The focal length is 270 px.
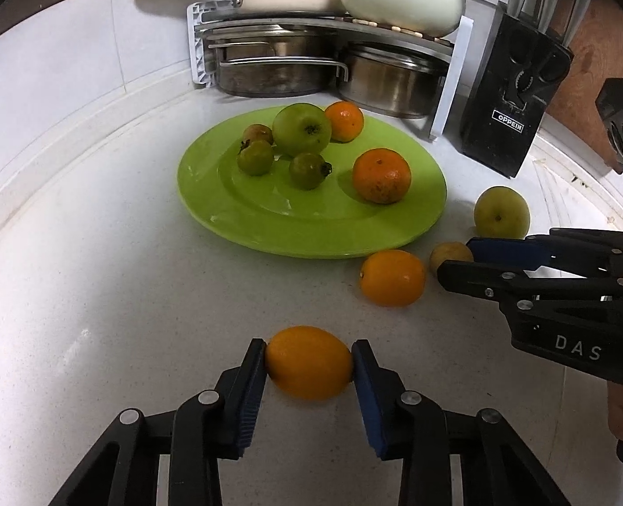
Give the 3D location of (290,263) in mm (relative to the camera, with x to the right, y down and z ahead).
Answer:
(-13, 7, 166)

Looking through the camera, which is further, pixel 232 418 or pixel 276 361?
pixel 276 361

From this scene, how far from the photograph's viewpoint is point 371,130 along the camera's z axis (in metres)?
0.265

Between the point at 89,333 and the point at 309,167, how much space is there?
0.611 ft

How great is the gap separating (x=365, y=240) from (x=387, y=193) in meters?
0.045

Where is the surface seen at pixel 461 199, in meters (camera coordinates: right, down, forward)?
(0.140, -0.053, 0.228)

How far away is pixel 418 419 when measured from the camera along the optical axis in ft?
0.205

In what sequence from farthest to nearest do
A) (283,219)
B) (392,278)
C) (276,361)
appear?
1. (283,219)
2. (392,278)
3. (276,361)

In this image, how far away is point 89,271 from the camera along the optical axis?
152 millimetres

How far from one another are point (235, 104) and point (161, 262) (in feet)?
0.924

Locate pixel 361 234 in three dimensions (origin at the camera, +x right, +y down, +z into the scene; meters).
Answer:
(0.031, -0.011, 0.166)

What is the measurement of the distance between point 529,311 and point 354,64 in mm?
360

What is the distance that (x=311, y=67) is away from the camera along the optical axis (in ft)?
1.083

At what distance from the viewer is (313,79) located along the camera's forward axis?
0.354 metres

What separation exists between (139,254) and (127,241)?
2.1 centimetres

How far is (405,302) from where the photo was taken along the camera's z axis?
0.453 feet

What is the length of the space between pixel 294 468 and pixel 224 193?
0.176 m

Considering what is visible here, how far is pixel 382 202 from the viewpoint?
189 mm

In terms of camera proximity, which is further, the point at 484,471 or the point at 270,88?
the point at 270,88

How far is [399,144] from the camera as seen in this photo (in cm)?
24.8

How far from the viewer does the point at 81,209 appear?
0.194 meters

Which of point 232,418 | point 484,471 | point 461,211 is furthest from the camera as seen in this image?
point 461,211

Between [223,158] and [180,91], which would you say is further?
[180,91]
